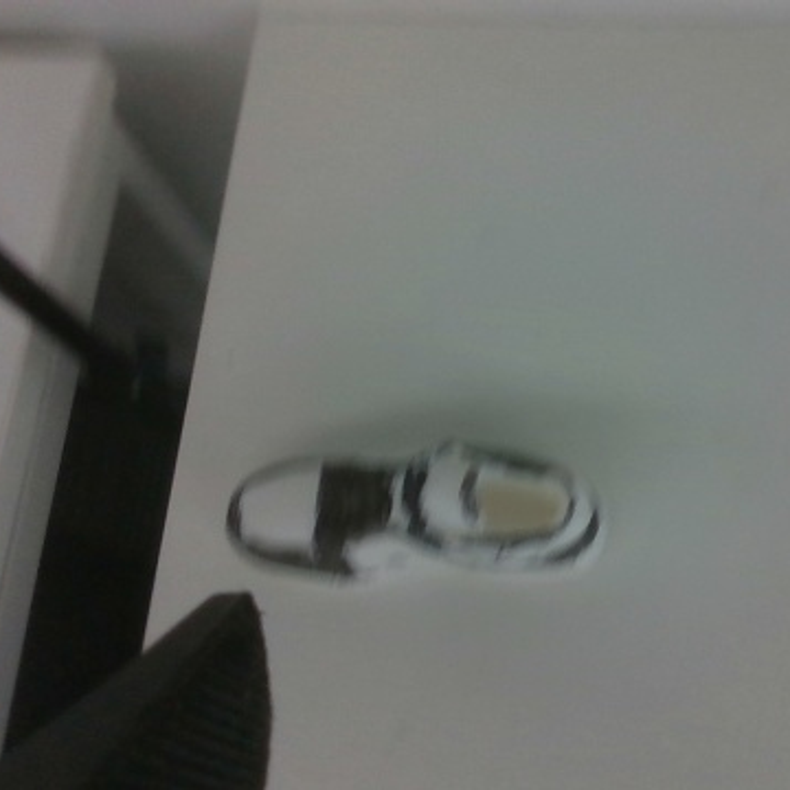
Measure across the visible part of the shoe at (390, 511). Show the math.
Real span: about 16.5 cm
Edges: (228, 522), (596, 499)
Apparent span = sqrt((596 - 228)^2 + (522 - 499)^2) = 369 px
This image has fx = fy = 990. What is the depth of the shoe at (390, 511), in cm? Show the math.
Distance from the camera = focal length * real span / apparent span = 990 * 16.5 / 369 = 44.3 cm
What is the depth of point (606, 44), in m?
0.578
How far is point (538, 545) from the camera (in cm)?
41.5
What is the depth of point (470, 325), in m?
0.516
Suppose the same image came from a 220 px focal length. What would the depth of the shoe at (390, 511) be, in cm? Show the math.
Distance from the camera = focal length * real span / apparent span = 220 * 16.5 / 369 = 9.8 cm
